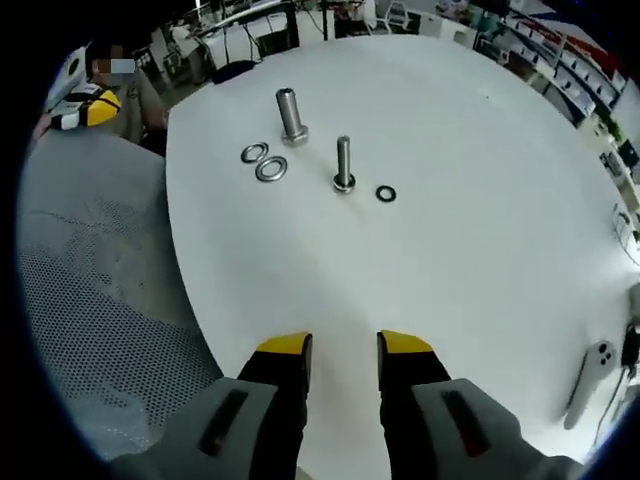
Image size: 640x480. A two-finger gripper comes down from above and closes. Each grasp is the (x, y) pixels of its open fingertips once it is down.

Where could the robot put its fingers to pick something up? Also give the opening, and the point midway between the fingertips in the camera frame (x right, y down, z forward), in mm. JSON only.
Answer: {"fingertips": [[333, 146], [356, 190]], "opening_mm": 54, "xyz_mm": [6, -60, 166]}

